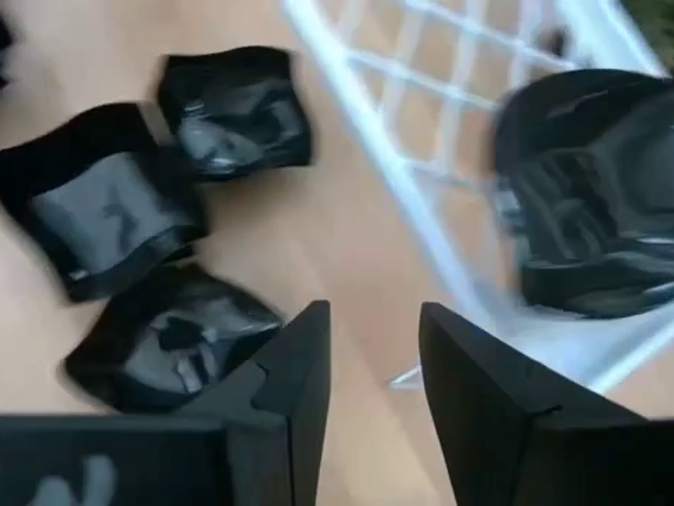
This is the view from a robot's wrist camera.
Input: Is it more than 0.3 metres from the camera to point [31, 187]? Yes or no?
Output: No.
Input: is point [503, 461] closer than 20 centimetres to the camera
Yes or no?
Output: Yes.
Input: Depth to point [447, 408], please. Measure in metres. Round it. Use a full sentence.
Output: In camera coordinates, point [447, 408] has a depth of 0.09 metres.
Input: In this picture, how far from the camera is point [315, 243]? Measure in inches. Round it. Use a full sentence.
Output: Point [315, 243] appears at a camera distance of 12 inches.
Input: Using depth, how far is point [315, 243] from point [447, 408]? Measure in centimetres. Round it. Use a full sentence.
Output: The straight-line distance between point [315, 243] and point [447, 408] is 22 centimetres.
